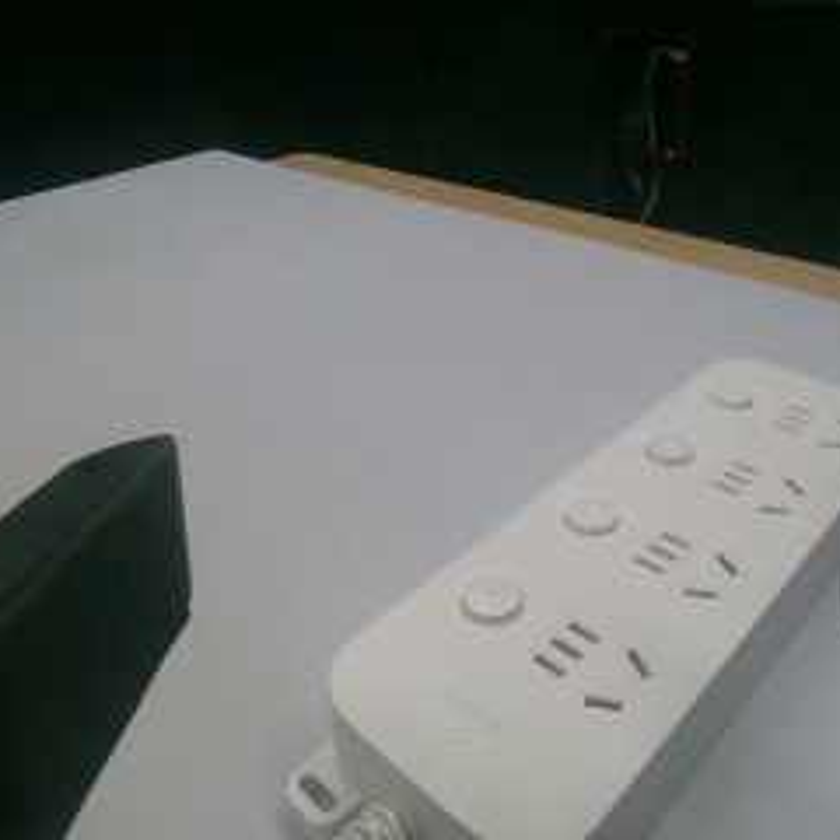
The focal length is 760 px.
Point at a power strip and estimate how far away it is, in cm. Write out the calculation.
Position in the image: (617, 593)
Endpoints: (521, 512), (703, 751)
Span in the image = √((703 - 521)² + (751 - 512)²) = 300 px
Real span ≈ 7.3 cm
Distance from the camera = focal length × real span / span in the image = 760 × 7.3 / 300 = 18.5 cm
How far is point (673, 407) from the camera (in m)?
0.258
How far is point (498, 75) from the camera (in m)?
1.423
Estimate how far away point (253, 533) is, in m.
0.256
